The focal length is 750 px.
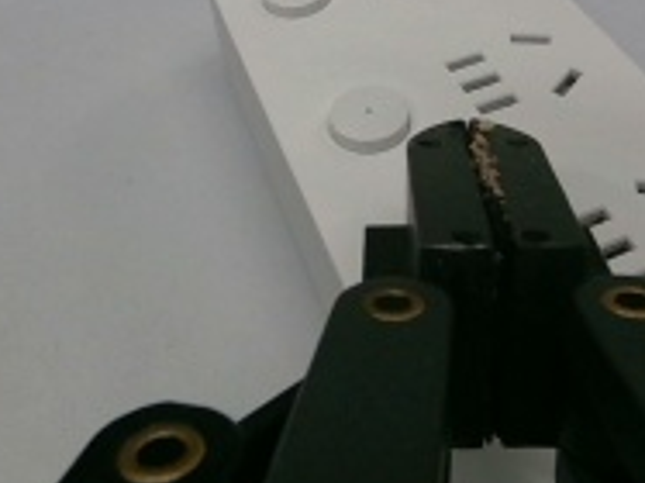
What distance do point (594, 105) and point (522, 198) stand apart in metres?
0.053

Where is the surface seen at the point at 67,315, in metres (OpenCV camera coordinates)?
(-0.049, 0.014, 0.153)

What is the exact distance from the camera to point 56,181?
0.577ft

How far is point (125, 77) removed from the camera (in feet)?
0.643

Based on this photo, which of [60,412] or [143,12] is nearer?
[60,412]

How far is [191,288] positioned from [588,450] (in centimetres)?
9.9

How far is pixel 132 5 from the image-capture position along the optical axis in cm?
21.5

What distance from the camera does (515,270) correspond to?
74 mm

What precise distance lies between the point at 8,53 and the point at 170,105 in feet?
0.180

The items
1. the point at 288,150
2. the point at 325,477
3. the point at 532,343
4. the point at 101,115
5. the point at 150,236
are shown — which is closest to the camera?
the point at 325,477

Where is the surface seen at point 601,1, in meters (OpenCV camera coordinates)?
(0.075, -0.065, 0.191)

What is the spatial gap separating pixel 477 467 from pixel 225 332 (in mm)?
71

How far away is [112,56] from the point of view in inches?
7.95

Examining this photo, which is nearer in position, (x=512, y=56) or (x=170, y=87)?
(x=512, y=56)

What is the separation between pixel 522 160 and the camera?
94 millimetres

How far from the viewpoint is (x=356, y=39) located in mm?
144

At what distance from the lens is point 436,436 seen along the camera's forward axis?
56 millimetres
